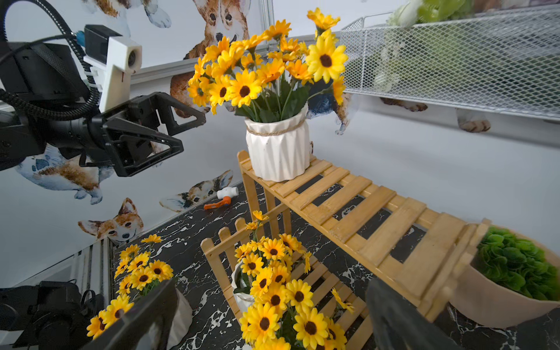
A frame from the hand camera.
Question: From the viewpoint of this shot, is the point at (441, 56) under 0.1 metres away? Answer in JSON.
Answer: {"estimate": false}

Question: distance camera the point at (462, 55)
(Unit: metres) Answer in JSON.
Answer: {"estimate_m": 0.274}

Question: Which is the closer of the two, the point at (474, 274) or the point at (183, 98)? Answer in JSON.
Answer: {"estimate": "point at (474, 274)"}

